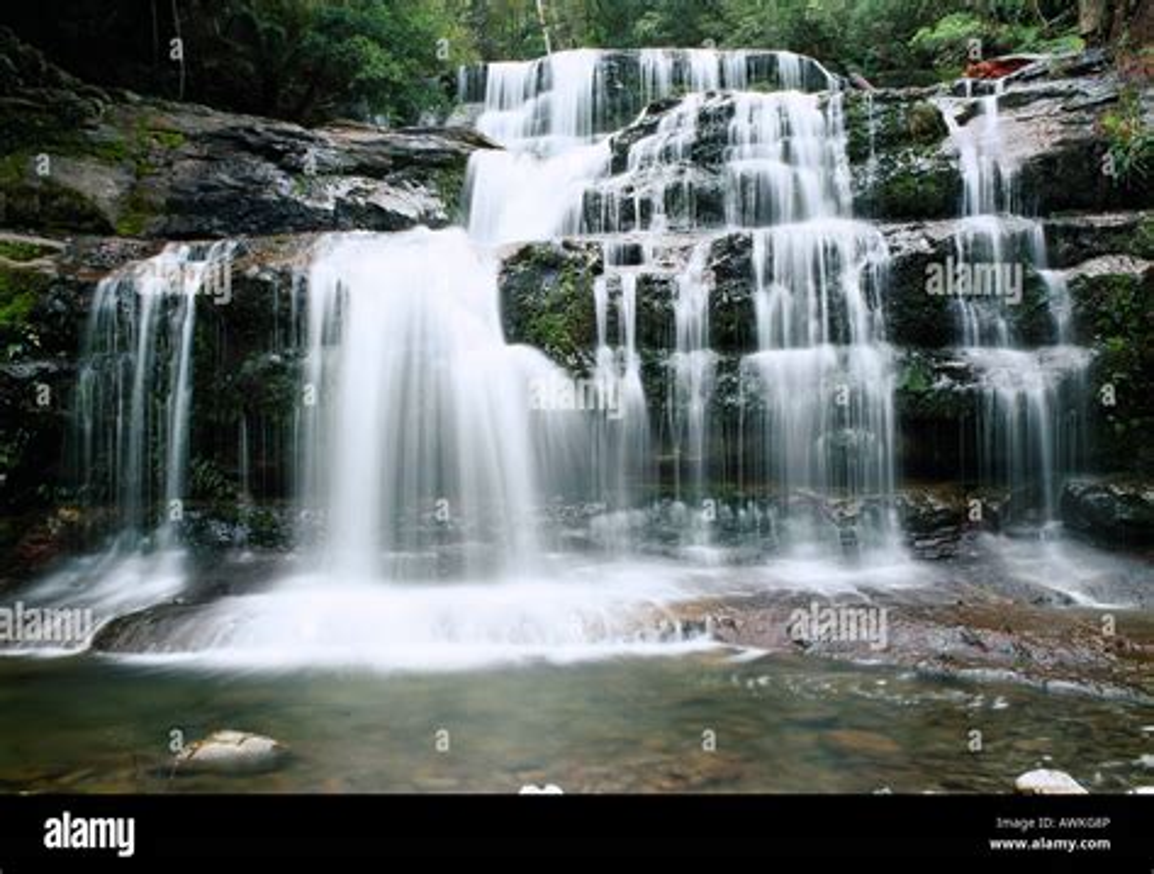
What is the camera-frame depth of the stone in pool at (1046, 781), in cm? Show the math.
Opposite edges: (1014, 787), (1085, 788)
Real size parallel to the image plane ≈ 29.2 cm
Size in pixels = sqrt((1085 - 1014)^2 + (788 - 787)^2) = 71 px
Focal length ≈ 900 px
Distance from the camera = focal length * real size / size in pixels = 900 * 29.2 / 71 = 370.1 cm
